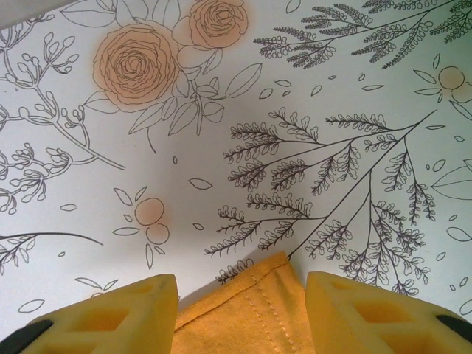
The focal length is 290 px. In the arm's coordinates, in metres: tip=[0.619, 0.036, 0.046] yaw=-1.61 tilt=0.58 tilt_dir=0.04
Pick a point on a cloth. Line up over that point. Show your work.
Cloth: at (254, 313)
Where the gripper would land: (244, 273)
Gap right in the image: about 0.004 m
Gap up in the image: about -0.016 m
Image right, in the arm's axes = (cos(yaw), sin(yaw)) = (cos(-1.61), sin(-1.61)) = (-0.039, -0.999)
Image up, in the arm's axes = (-sin(yaw), cos(yaw)) = (0.999, -0.039)
Move = gap right * image right + gap up * image up = 0.004 * (-0.039, -0.999) + (-0.016) * (0.999, -0.039) = (-0.016, -0.003) m
Goal = tip + move = (0.619, 0.036) + (-0.016, -0.003) = (0.603, 0.033) m
Distance to move = sqrt((-0.016)^2 + (-0.003)^2) = 0.016 m
Lined up before the move (within 0.02 m)? 0.016 < 0.02, so yes
